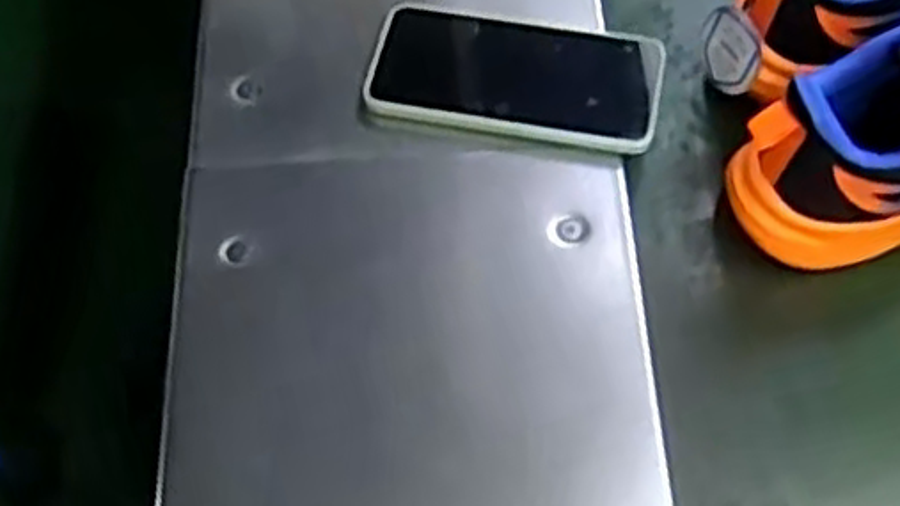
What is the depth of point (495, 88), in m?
0.642
